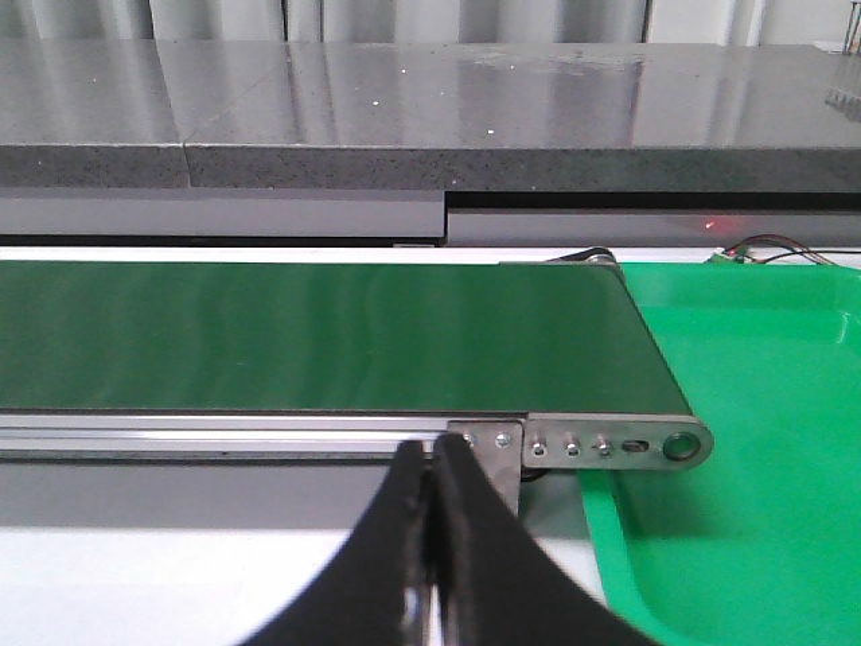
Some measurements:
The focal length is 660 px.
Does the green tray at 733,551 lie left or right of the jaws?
Going by the photo, right.
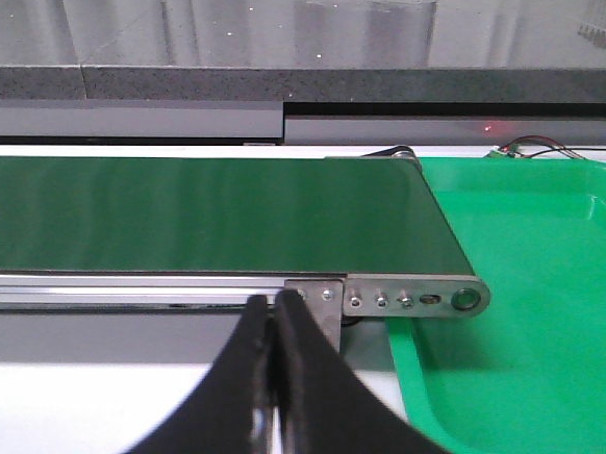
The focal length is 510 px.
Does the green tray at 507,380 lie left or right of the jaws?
Going by the photo, right.
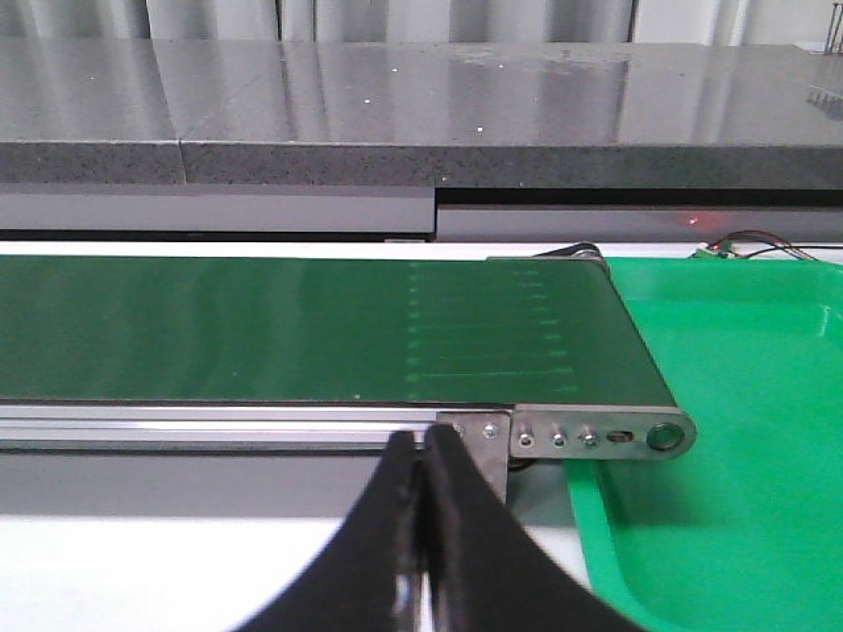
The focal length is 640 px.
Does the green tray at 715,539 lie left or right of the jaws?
Going by the photo, right.
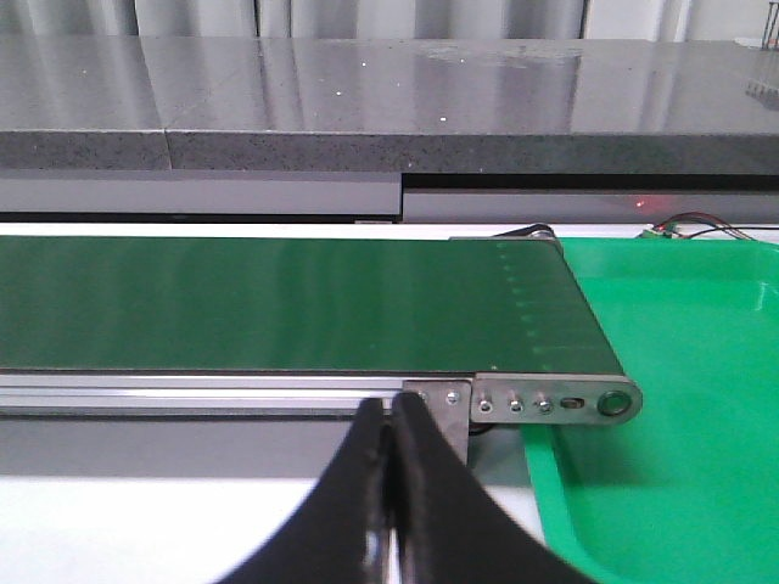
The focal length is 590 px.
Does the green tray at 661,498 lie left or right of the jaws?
Going by the photo, right.
